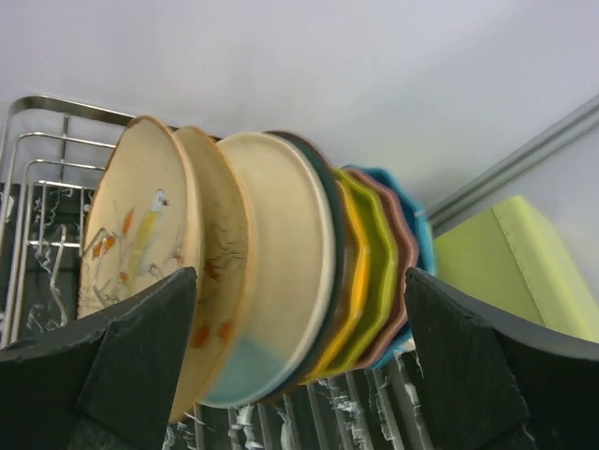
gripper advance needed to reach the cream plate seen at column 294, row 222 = 8cm
